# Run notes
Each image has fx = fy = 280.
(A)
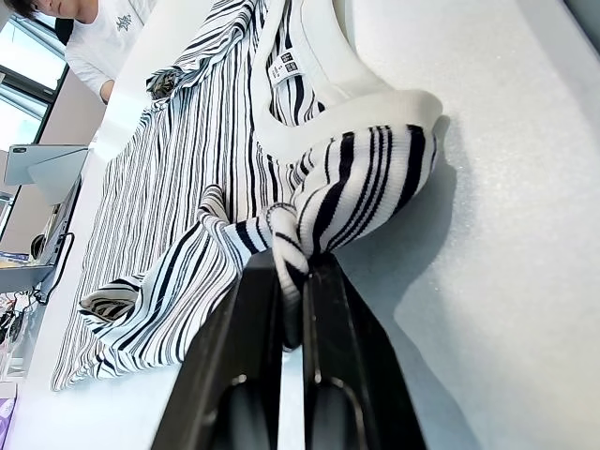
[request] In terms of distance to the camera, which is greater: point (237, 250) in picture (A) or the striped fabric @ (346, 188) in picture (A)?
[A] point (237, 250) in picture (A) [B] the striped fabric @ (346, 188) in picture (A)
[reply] [A] point (237, 250) in picture (A)
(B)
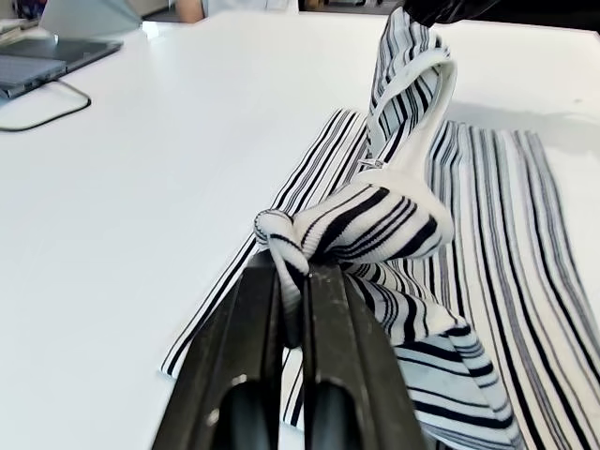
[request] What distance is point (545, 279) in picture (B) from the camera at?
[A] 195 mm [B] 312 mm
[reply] [A] 195 mm
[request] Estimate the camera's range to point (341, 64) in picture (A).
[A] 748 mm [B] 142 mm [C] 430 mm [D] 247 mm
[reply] [B] 142 mm
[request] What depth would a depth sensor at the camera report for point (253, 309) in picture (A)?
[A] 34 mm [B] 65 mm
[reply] [B] 65 mm
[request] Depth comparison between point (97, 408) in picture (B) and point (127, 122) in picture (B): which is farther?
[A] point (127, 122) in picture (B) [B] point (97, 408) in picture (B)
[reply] [A] point (127, 122) in picture (B)
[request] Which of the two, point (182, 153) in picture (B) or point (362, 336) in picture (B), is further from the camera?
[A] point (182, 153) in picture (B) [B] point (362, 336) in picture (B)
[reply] [A] point (182, 153) in picture (B)
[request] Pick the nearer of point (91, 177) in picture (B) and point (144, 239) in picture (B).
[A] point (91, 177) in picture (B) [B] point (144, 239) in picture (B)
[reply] [B] point (144, 239) in picture (B)
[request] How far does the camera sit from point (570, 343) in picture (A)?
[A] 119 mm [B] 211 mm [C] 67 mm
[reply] [C] 67 mm
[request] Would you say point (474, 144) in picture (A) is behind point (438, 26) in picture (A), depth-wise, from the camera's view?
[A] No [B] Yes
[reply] [A] No
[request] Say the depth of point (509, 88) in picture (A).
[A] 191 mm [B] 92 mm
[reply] [B] 92 mm
